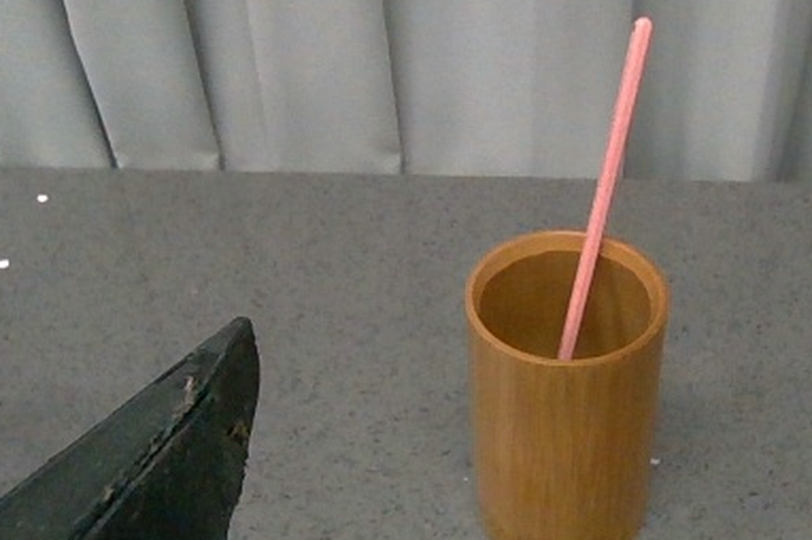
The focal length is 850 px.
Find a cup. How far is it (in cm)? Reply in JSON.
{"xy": [564, 428], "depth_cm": 32.4}
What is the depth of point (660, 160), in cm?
67.2
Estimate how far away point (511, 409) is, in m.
0.329
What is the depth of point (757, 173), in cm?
65.1
